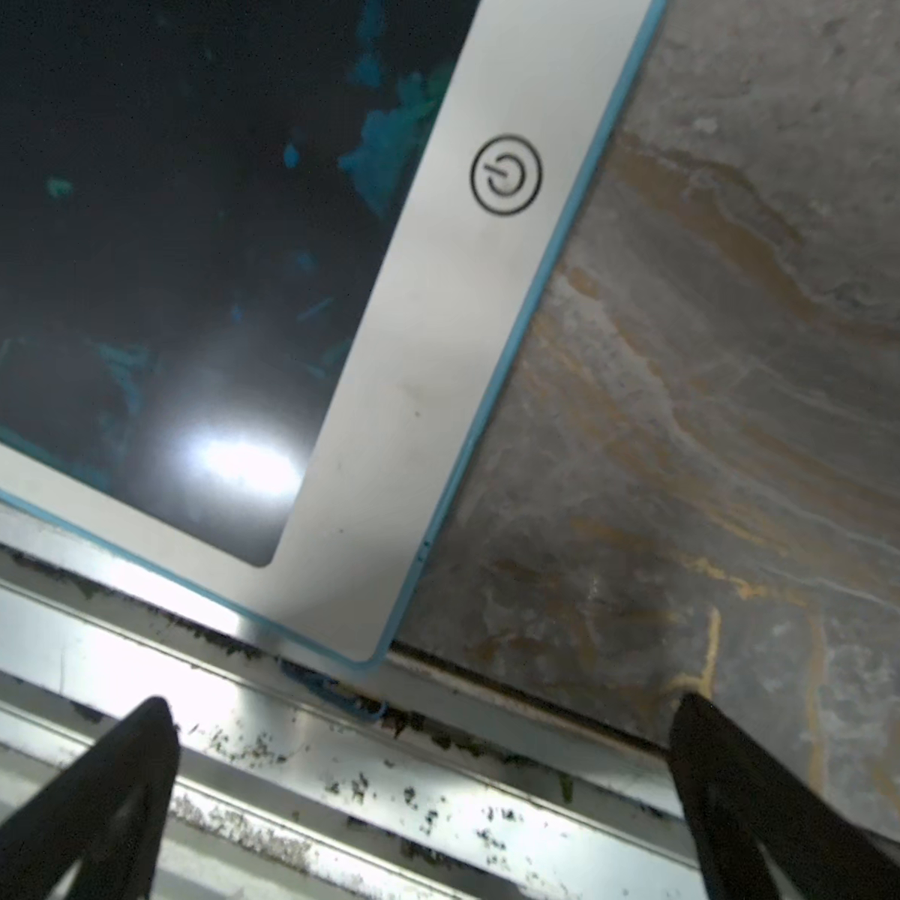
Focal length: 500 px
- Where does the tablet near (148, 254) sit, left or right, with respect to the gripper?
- left
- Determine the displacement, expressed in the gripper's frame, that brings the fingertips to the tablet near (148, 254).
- 5.9 centimeters left, 7.4 centimeters up and 4.4 centimeters forward
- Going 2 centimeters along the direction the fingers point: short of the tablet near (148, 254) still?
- yep
